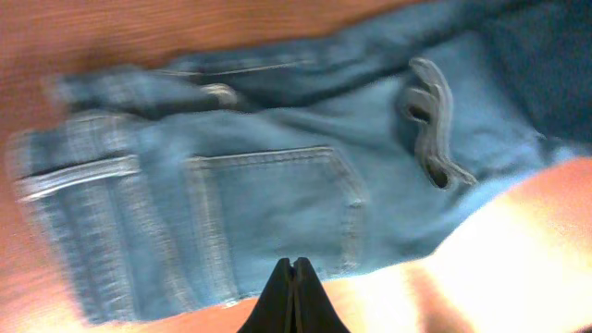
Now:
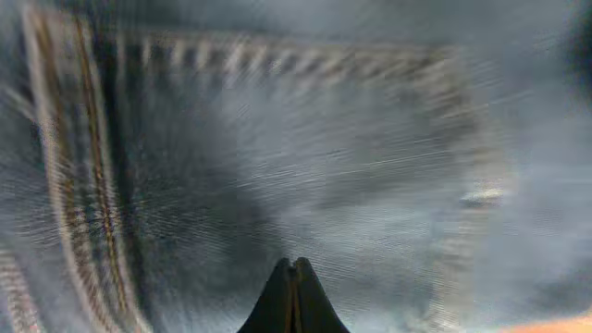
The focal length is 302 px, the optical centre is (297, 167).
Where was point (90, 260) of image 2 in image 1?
[176, 257]
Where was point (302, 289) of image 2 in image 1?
on the gripper
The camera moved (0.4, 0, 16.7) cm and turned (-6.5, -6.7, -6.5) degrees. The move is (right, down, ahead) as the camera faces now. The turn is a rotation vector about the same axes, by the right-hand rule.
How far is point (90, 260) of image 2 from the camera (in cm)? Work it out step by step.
In image 1: (176, 257)
Lens distortion: small
Corrected for the turn = (176, 257) rotated by (6.5, 6.7, 6.5) degrees = (211, 207)
Disparity in x = 211 - 90 = 121 px
Pixels from centre = 211 - 297 = -86 px
Depth = (focal length · move right - pixels from centre · move ahead) / disparity = (302 · 0.4 - (-86) · 16.7) / 121 = (120.8 - (-1436.2)) / 121 = 1557 / 121 = 12.9 cm
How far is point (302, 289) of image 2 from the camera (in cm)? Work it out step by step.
In image 1: it moves with the camera, so can't triangulate
Depth by eye ≈ 7.1 cm
